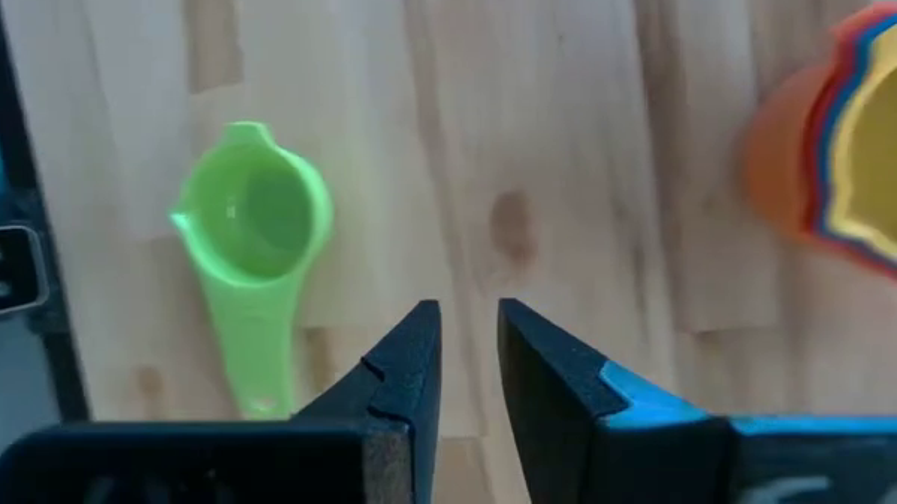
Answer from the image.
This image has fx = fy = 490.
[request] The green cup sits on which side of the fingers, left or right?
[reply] Left, judging by the image.
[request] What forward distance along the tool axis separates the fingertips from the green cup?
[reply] 0.130 m along the approach axis.
